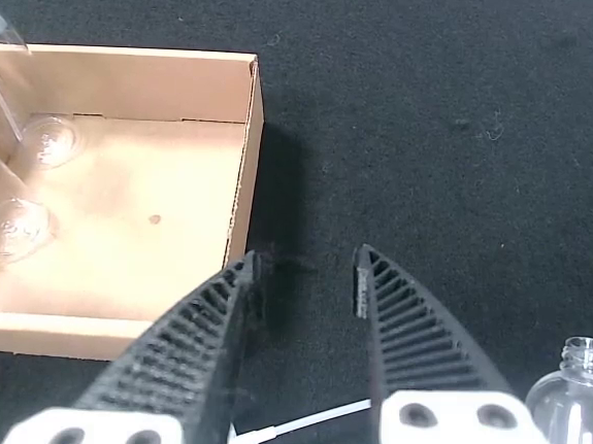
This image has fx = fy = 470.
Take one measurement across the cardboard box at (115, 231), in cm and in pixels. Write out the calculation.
True size: about 15.4 cm
Edge pixels: (111, 358), (122, 48)
Size in the image = sqrt((122 - 111)^2 + (358 - 48)^2) = 310 px
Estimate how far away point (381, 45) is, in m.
0.320
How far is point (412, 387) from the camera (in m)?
0.090
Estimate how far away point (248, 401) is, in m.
0.210
